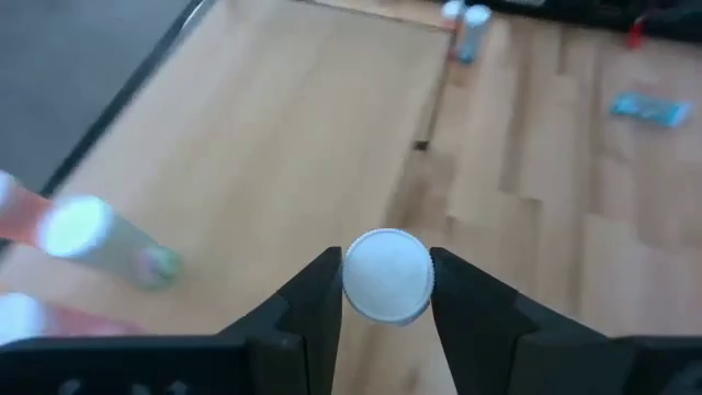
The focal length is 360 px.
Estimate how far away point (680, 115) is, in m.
0.394
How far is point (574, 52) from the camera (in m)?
0.445
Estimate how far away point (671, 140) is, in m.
0.382
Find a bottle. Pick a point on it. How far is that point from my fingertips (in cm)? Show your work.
Where the fingertips would meet: pixel (387, 262), depth ≈ 11.0 cm
Bottle: pixel (25, 206), depth ≈ 15.9 cm
Forward = object depth - fingertip depth = 15.9 - 11.0 = 4.9 cm
Right of the fingertips ≈ -15.8 cm
Down from the fingertips ≈ -1.6 cm
Straight-line distance = √(forward² + right² + down²) = √(4.9² + (-15.8)² + (-1.6)²) = 16.6 cm
